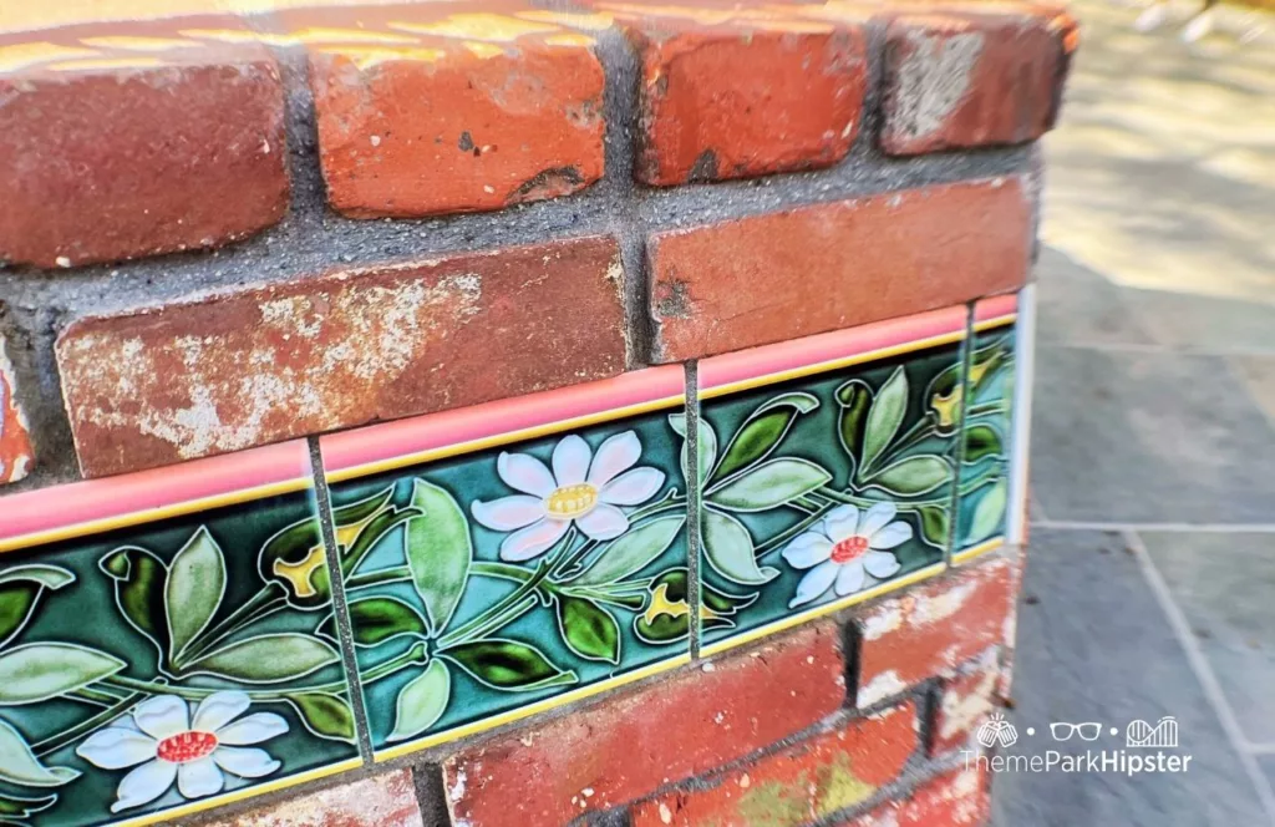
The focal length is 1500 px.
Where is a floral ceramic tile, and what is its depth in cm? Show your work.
Pixel: (513, 556)
Opposite edges: (360, 678), (681, 421)
Size in the image = √((681 - 360)² + (678 - 421)²) = 411 px
True size ≈ 15.6 cm
Distance = focal length · true size / size in the image = 1500 · 15.6 / 411 = 56.9 cm
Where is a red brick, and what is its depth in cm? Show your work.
Pixel: (340, 353)
Opposite edges: (69, 402), (620, 303)
Size in the image = √((620 - 69)² + (402 - 303)²) = 560 px
True size ≈ 18.9 cm
Distance = focal length · true size / size in the image = 1500 · 18.9 / 560 = 50.6 cm
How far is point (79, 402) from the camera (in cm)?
48.2
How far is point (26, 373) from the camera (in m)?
0.48
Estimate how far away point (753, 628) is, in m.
0.64
